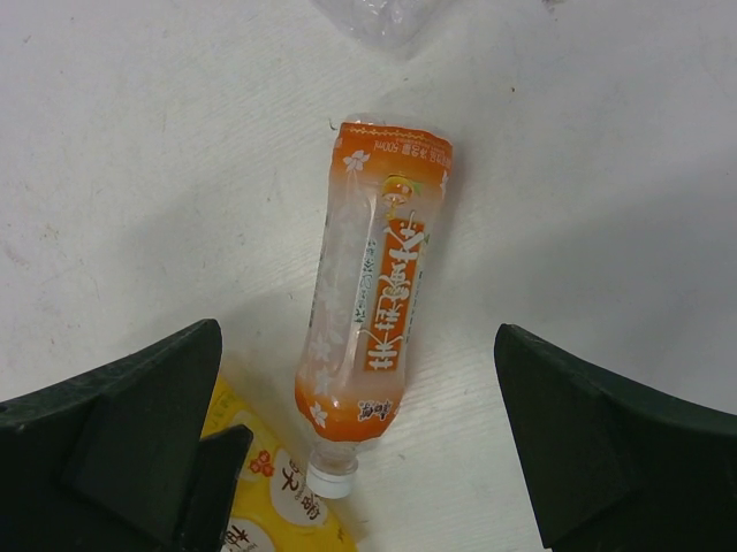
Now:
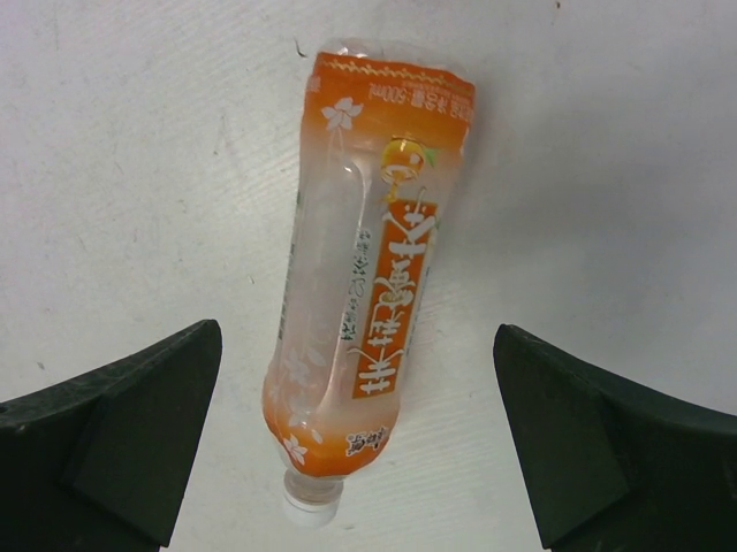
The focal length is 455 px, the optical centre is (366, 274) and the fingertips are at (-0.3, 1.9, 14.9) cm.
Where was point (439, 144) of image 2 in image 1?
[422, 179]
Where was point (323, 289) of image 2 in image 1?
[341, 284]
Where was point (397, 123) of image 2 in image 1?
[393, 165]
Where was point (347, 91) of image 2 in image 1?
[359, 146]
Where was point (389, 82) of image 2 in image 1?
[387, 139]
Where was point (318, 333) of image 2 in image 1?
[337, 318]
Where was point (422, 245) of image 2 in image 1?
[414, 253]
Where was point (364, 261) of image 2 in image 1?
[371, 262]
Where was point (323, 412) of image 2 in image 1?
[339, 380]
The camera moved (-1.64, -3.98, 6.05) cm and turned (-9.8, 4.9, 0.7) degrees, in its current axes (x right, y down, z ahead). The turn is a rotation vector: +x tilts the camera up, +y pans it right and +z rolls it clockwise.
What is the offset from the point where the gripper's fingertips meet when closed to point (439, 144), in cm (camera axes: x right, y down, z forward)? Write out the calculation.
In image 1: (422, 179)
Lens distortion: small
With the camera's turn undone = (422, 179) rotated by (9.8, -4.9, -0.7) degrees = (383, 94)
Parallax in x = 383 − 439 = -56 px
Pixels from centre = 383 − 366 = 17 px
Depth = (focal length × move right − pixels from centre × move ahead) / parallax = (455 × (-1.64) − 17 × 6.05) / (-56) = (-746.2 − 102.85) / (-56) = -849.05 / (-56) = 15.2 cm
Right of the camera = (x − centre x) × depth / focal length = (439 − 366) × 15.2 / 455 = 2.4 cm
Down from the camera = (y − centre y) × depth / focal length = (144 − 274) × 15.2 / 455 = -4.3 cm
From the fingertips = (right, down, depth) − fingertips = (2.4, -4.3, 15.2) − (-0.3, 1.9, 14.9) = (2.7, -6.2, 0.3) cm
Between the fingers? no
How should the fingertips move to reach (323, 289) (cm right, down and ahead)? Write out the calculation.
In image 1: (341, 284)
Lens distortion: small
With the camera's turn undone = (341, 284) rotated by (9.8, -4.9, -0.7) degrees = (301, 206)
Parallax in y = 206 − 289 = -83 px
Pixels from centre = 206 − 274 = -68 px
Depth = (focal length × move down − pixels from centre × move ahead) / parallax = (455 × (-3.98) − (-68) × 6.05) / (-83) = (-1810.9 − (-411.4)) / (-83) = -1399.5 / (-83) = 16.9 cm
Right of the camera = (x − centre x) × depth / focal length = (323 − 366) × 16.9 / 455 = -1.6 cm
Down from the camera = (y − centre y) × depth / focal length = (289 − 274) × 16.9 / 455 = 0.6 cm
From the fingertips = (right, down, depth) − fingertips = (-1.6, 0.6, 16.9) − (-0.3, 1.9, 14.9) = (-1.3, -1.3, 2.0) cm
Between the fingers? no
